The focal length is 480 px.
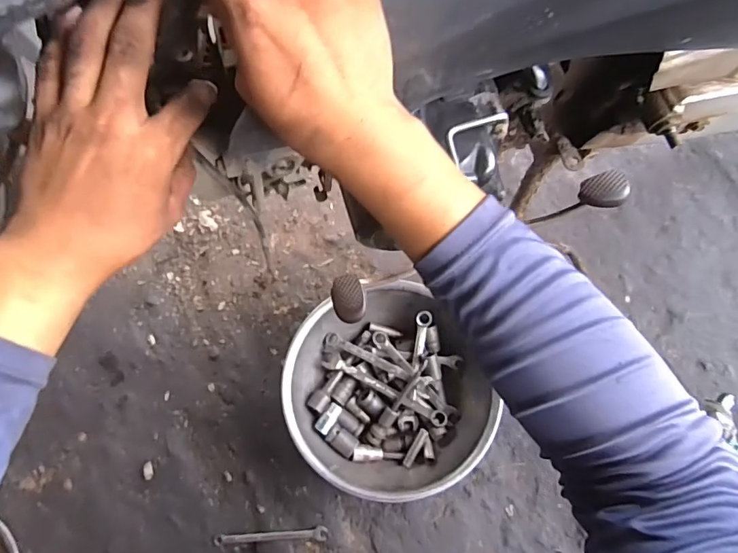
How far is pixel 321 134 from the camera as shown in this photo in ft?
0.813

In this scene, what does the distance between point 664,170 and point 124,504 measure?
93.5cm

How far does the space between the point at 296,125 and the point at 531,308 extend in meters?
0.153

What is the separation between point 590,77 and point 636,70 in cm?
4.4

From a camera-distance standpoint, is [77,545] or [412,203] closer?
[412,203]

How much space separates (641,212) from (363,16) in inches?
26.46

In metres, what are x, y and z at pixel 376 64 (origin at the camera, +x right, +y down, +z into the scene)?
(0.004, -0.112, 0.251)

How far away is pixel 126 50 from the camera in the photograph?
24.9 cm

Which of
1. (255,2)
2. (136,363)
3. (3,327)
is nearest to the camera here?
(255,2)

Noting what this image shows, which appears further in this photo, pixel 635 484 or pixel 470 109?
pixel 470 109

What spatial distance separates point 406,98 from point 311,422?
43.6 centimetres

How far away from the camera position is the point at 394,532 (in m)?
0.617

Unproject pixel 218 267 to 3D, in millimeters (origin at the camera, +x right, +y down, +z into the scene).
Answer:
(-229, -14, 723)

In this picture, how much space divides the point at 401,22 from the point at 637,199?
0.636m

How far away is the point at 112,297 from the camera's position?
2.336 feet

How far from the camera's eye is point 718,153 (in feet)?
2.538

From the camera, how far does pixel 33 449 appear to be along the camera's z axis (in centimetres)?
65.4

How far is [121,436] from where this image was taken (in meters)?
0.654

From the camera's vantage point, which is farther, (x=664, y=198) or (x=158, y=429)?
(x=664, y=198)

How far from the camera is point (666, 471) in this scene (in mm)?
227

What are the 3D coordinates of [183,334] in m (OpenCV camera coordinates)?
(-0.274, 0.086, 0.699)

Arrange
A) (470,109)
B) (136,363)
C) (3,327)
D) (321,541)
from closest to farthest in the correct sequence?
1. (3,327)
2. (470,109)
3. (321,541)
4. (136,363)

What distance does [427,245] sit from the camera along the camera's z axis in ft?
0.833
